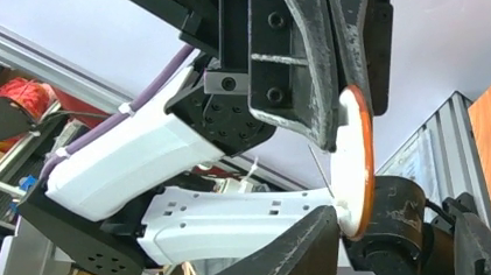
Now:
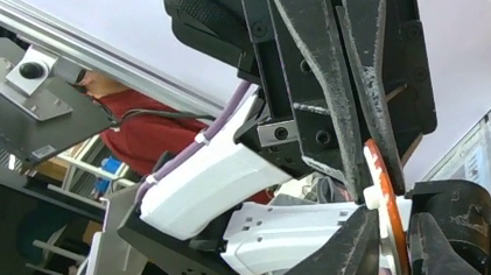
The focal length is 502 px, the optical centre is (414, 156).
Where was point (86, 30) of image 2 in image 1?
[6, 25]
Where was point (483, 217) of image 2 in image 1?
[418, 213]
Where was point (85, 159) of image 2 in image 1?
[0, 177]
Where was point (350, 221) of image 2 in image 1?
moved
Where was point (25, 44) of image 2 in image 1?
out of view
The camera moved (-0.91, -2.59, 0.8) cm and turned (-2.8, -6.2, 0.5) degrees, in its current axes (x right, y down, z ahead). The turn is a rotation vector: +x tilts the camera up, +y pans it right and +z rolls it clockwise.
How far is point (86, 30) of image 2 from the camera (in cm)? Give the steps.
Match in image 1: (6, 25)
Lens distortion: too large to triangulate
Depth by eye ≈ 67.6 cm
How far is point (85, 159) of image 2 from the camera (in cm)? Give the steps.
Match in image 1: (0, 177)
Lens distortion: too large to triangulate
Depth by eye ≈ 415.1 cm
